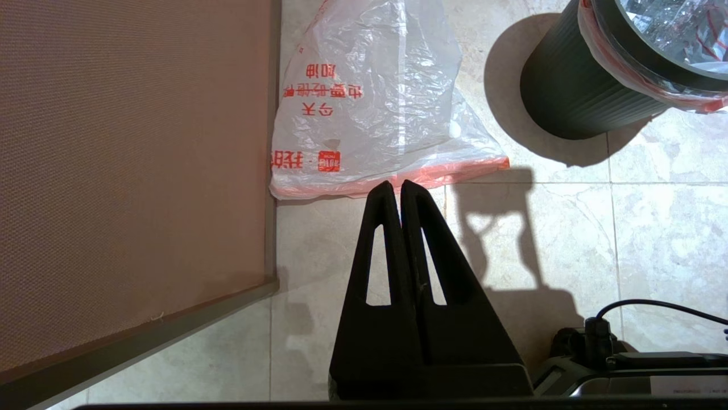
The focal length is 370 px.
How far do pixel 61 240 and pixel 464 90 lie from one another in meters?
0.652

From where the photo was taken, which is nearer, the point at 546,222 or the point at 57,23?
the point at 57,23

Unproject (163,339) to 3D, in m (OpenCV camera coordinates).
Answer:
(-0.151, 0.099, 0.281)

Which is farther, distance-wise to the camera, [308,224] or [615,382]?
[308,224]

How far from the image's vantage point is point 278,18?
2.243 feet

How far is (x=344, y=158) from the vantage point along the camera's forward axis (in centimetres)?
59.7

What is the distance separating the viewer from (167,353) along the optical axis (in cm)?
63.3

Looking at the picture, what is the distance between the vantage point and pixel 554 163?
2.232 ft

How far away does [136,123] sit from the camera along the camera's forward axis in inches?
10.59

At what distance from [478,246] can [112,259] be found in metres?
0.559

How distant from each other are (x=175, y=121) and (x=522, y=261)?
1.917 feet

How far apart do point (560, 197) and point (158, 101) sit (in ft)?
2.121

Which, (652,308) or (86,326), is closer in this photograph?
(86,326)

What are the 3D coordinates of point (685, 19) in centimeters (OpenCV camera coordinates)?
(39.3, -22.9, 45.2)

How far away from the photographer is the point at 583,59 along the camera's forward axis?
49.3 centimetres

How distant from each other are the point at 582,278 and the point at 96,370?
702mm

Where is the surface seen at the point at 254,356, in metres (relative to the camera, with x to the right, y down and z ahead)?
(-0.184, 0.252, 0.633)

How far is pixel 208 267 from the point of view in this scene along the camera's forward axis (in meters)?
0.387

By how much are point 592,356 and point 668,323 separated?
31.6cm

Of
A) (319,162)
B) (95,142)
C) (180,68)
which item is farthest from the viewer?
(319,162)

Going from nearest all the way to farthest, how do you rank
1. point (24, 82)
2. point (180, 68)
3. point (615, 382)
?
point (24, 82) < point (180, 68) < point (615, 382)

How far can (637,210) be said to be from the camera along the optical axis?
671mm

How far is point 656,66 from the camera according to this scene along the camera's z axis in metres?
0.408
